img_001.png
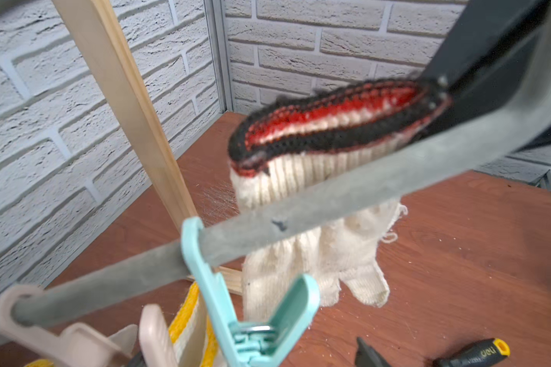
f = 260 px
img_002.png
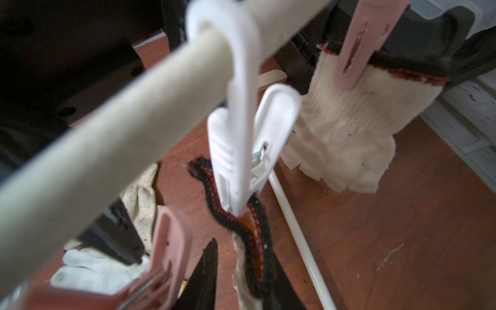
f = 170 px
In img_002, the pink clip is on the right.
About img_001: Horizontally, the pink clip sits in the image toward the left.
